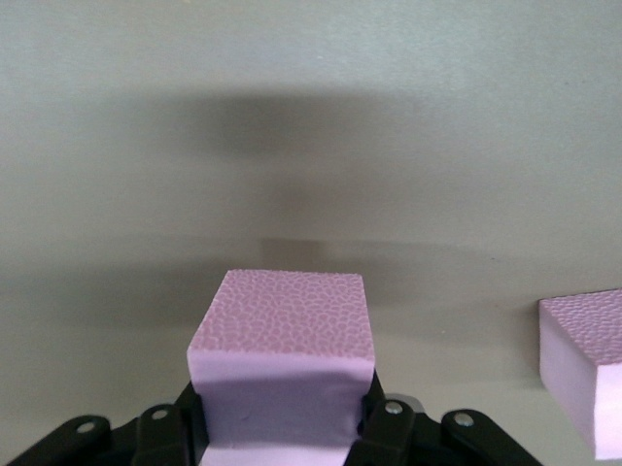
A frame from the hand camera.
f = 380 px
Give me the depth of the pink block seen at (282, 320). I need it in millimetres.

Roughly 134 millimetres.

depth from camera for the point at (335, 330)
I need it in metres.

0.131 metres.

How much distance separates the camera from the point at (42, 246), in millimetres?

241 millimetres from the camera.

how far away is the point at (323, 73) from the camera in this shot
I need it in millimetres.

About 191 millimetres from the camera.

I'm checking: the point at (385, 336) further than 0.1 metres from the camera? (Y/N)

Y.

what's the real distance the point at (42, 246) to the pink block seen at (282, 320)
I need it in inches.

Approximately 7.8 inches.

